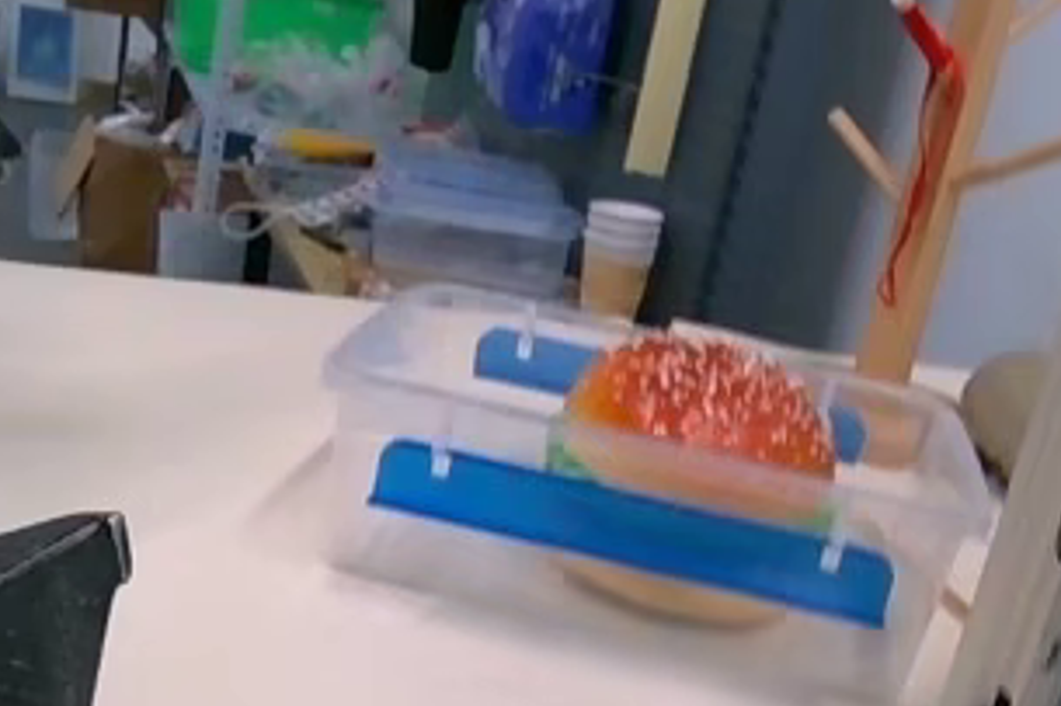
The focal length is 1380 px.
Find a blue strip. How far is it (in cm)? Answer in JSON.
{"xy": [506, 499], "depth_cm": 42.3}
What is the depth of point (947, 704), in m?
0.325
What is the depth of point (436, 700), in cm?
39.3
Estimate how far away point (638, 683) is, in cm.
41.8
